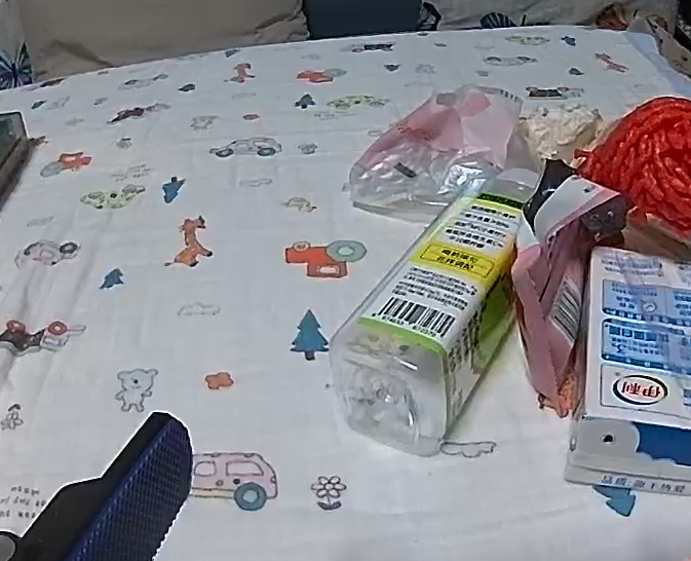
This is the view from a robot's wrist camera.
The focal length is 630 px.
- What's the camera depth reading for point 272,2?
- about 1191 millimetres
- Give the depth of point 35,249 relative to the camera.
- about 391 millimetres
- Point 369,281: how much farther than point 562,182?
- about 81 millimetres
- please estimate depth for point 673,108
- about 229 millimetres
